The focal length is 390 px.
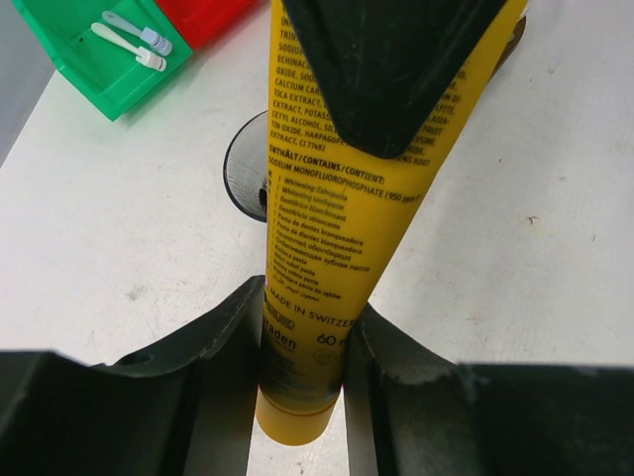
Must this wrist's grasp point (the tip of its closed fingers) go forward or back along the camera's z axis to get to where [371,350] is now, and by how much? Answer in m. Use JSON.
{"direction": "back", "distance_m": 0.063}

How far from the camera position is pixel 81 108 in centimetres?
47.7

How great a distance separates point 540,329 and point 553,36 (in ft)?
0.920

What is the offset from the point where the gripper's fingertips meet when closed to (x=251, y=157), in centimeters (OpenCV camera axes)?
(-3.9, -7.6, 12.2)

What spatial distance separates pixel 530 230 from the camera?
33.6 cm

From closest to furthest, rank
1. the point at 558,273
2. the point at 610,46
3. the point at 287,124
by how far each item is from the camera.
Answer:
the point at 287,124
the point at 558,273
the point at 610,46

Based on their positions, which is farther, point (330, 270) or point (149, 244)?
point (149, 244)

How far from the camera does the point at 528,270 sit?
32.9 centimetres

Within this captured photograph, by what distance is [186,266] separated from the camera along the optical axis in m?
0.397

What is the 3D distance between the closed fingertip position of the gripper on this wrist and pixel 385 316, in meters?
0.212

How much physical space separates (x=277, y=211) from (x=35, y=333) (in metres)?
0.453

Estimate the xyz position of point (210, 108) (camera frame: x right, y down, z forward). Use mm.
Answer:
(-118, -150, 436)

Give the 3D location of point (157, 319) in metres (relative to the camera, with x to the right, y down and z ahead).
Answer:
(-0.159, 0.078, 0.390)

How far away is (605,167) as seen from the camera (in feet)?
1.101

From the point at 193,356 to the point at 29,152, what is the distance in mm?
539

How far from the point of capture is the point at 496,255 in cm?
33.7

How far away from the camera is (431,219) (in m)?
0.356

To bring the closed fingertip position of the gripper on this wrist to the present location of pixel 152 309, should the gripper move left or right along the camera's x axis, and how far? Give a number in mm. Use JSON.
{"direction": "left", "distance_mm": 160}

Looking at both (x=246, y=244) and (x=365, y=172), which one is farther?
(x=246, y=244)

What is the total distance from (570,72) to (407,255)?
23.1 cm

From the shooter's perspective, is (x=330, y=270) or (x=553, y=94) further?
(x=553, y=94)

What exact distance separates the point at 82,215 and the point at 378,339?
0.449m

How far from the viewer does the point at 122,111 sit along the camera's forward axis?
42.9 centimetres

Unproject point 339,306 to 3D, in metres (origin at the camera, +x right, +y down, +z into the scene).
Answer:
(0.006, 0.016, 0.096)

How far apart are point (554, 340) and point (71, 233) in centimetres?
49.4

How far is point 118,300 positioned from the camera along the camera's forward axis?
0.404 m

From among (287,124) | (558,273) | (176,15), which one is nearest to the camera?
(287,124)
